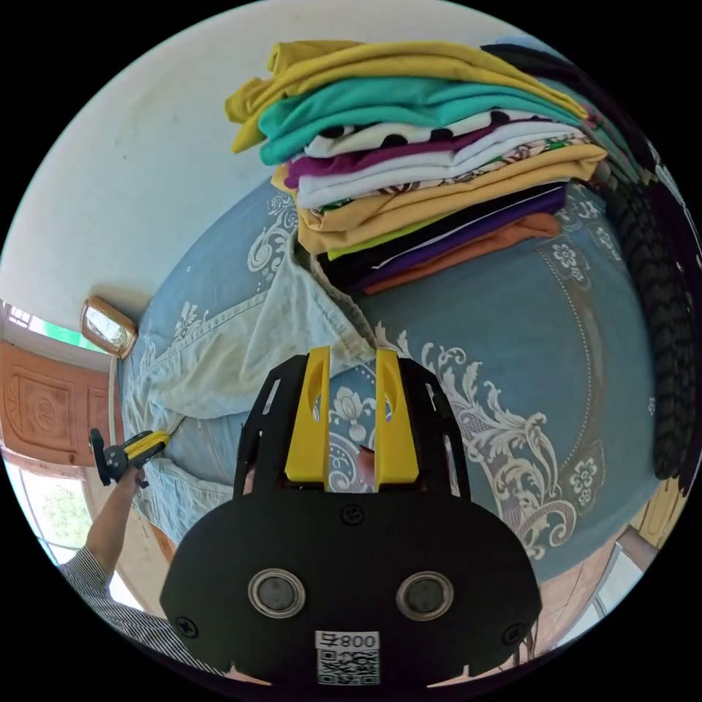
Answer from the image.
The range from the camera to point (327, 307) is 20cm.
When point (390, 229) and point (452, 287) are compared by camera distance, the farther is point (452, 287).
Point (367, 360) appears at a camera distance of 22cm.
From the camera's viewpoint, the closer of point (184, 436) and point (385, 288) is point (385, 288).
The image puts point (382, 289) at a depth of 23cm.
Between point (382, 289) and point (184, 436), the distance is 51cm.
